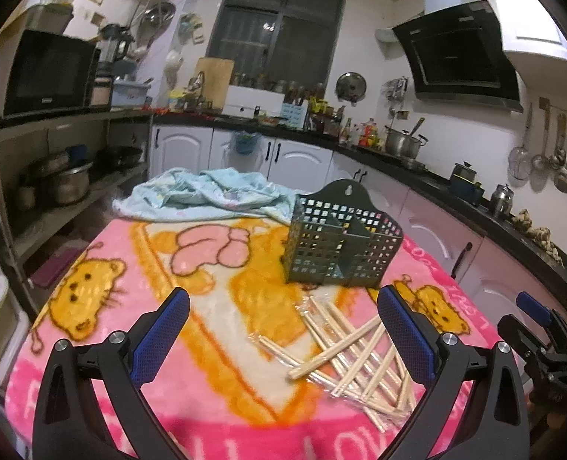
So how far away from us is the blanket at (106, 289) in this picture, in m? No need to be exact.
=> roughly 0.23 m
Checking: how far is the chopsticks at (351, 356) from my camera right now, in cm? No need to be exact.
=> roughly 24 cm
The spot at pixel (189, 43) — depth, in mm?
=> roughly 1360 mm
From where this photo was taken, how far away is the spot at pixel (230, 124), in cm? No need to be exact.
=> roughly 131 cm
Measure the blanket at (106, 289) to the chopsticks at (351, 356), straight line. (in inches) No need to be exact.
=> roughly 13 in
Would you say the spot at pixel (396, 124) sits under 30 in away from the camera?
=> no
